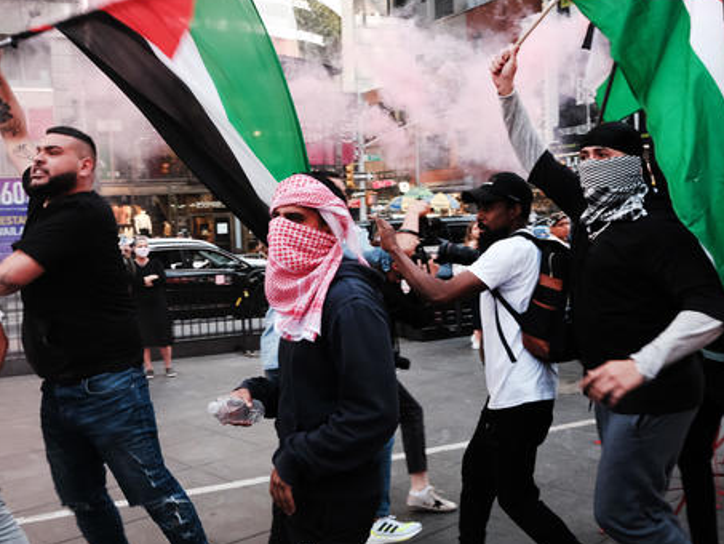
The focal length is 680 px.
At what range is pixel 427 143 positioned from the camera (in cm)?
3585

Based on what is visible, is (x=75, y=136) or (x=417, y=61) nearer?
(x=75, y=136)

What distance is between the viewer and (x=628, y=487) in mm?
2480

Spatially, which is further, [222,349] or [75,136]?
[222,349]

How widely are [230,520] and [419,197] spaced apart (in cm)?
237

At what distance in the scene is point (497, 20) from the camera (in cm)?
2909

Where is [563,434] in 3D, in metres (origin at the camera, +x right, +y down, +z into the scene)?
(1.73, 1.39, 5.86)

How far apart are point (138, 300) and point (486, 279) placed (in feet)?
23.4

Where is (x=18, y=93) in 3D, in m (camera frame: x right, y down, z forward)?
(-11.20, -5.80, 21.67)

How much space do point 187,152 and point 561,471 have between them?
11.7ft

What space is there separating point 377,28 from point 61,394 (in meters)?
17.8

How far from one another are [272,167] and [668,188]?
166 cm

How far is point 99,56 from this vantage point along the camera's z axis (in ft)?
9.92

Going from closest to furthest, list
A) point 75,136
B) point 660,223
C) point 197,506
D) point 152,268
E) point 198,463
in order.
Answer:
point 660,223
point 75,136
point 197,506
point 198,463
point 152,268

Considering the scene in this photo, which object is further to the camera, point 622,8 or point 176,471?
point 176,471

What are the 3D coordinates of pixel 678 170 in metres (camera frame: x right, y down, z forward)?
(1.20, -0.38, 2.59)

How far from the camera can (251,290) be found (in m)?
11.3

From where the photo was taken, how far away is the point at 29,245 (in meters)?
2.68

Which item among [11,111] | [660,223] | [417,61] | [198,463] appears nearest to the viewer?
[660,223]

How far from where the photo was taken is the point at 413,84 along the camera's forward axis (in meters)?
17.8

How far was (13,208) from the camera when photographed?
1085cm

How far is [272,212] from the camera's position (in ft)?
7.67

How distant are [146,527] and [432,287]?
8.34ft
